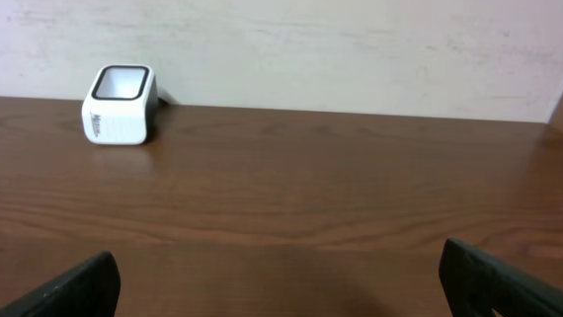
I'd like the distance from the camera to the surface at [355, 164]. Answer in centimetres.
Answer: ~46.1 centimetres.
How far is the surface at [522, 254] from me, looking through this camera, in centimetres?
Answer: ~33.3 centimetres.
Depth estimate for the surface at [315, 7], please. Answer in centimetres.
Answer: ~51.8 centimetres.
